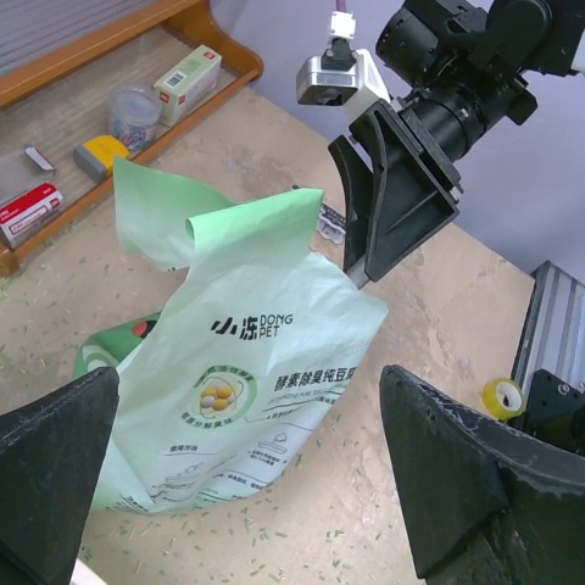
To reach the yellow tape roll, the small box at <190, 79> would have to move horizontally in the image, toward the right.
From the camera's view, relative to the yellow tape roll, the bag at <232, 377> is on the left.
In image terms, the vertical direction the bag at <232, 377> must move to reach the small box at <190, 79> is up.
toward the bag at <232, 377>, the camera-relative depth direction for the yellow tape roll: closer
